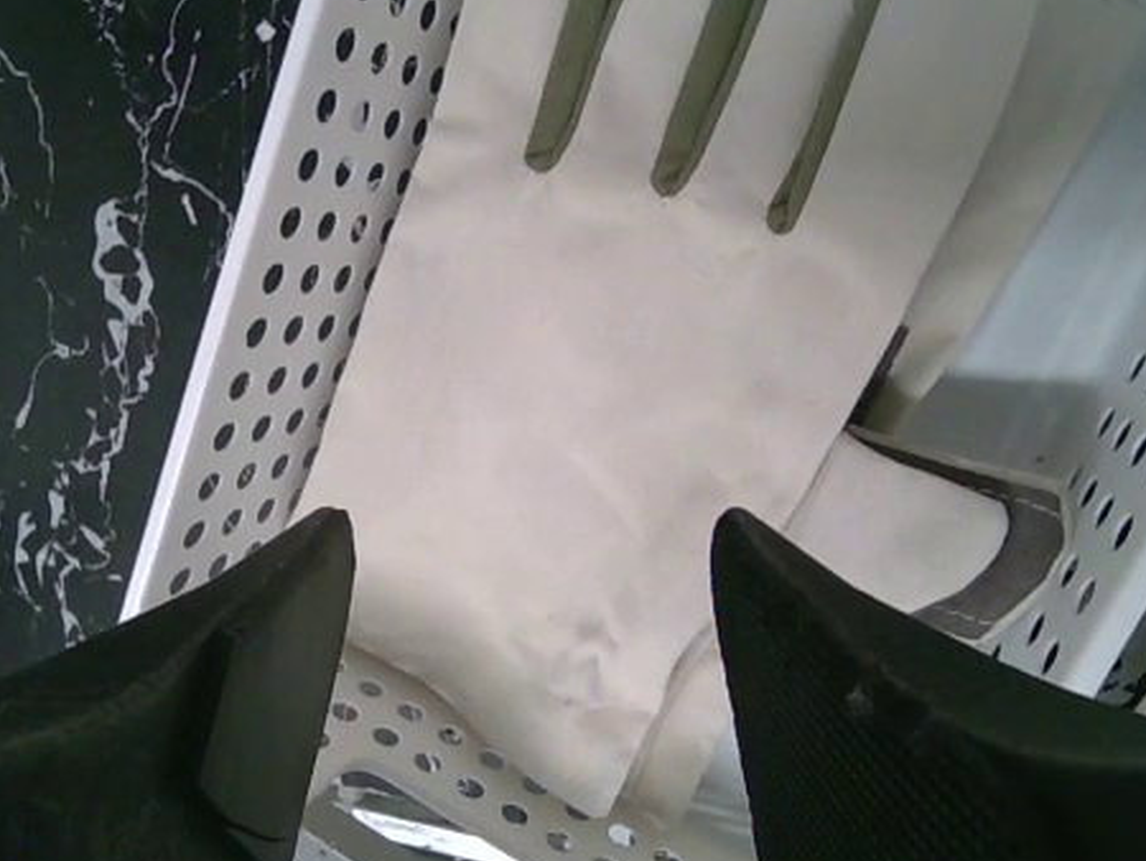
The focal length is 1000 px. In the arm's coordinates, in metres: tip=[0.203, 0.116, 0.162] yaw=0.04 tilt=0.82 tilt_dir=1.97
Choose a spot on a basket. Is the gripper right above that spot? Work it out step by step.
Basket: at (1121, 373)
Going straight down, the gripper lands at: (703, 426)
Error right in the image ≈ 0.100 m
Error up in the image ≈ 0.017 m
Image right, in the arm's axes = (cos(yaw), sin(yaw)) = (cos(0.04), sin(0.04)) = (0.999, 0.040)
Image up, in the arm's axes = (-sin(yaw), cos(yaw)) = (-0.040, 0.999)
Move = error right × image right + error up × image up = 0.100 × (0.999, 0.040) + 0.017 × (-0.040, 0.999) = (0.099, 0.021) m
Target = tip + move = (0.203, 0.116) + (0.099, 0.021) = (0.302, 0.137) m
Length of the move = √(0.099² + 0.021²) = 0.101 m
Lined up (within 0.02 m)? 0.101 ≥ 0.02, so no
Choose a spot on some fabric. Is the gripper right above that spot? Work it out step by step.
Fabric: at (594, 362)
Going straight down, the gripper lands at: (703, 426)
Error right in the image ≈ -0.032 m
Error up in the image ≈ 0.015 m
Image right, in the arm's axes = (cos(yaw), sin(yaw)) = (cos(0.04), sin(0.04)) = (0.999, 0.040)
Image up, in the arm's axes = (-sin(yaw), cos(yaw)) = (-0.040, 0.999)
Move = error right × image right + error up × image up = -0.032 × (0.999, 0.040) + 0.015 × (-0.040, 0.999) = (-0.033, 0.014) m
Target = tip + move = (0.203, 0.116) + (-0.033, 0.014) = (0.170, 0.130) m
Length of the move = √((-0.033)² + 0.014²) = 0.036 m
Lined up (within 0.02 m)? 0.036 ≥ 0.02, so no
